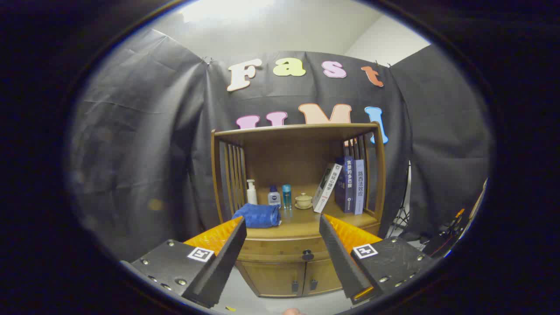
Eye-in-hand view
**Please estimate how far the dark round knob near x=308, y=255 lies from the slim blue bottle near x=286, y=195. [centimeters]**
Approximately 33.5 centimeters

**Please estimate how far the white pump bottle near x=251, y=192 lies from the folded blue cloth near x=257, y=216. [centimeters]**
Approximately 19.3 centimeters

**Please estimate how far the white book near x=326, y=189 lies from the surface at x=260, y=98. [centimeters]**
Approximately 77.0 centimeters

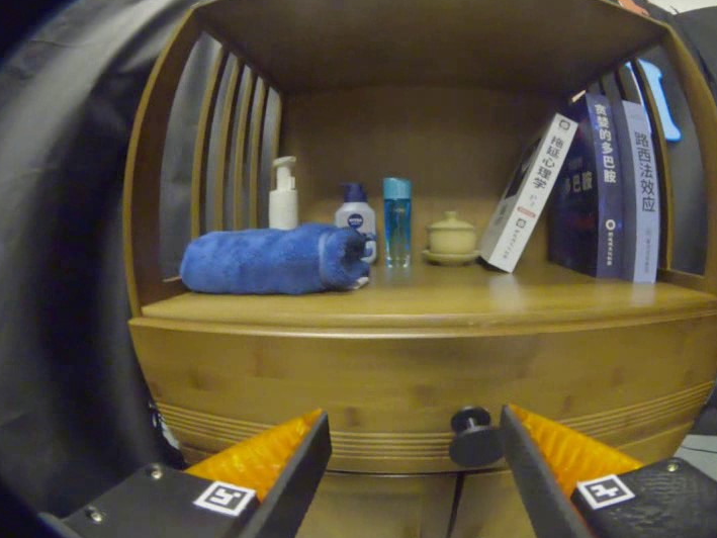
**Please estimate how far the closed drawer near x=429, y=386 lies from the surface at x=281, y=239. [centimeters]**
Approximately 18.0 centimeters

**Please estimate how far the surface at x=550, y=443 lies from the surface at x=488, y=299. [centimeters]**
Approximately 16.1 centimeters

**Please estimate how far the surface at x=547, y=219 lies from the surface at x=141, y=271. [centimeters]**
Approximately 56.2 centimeters

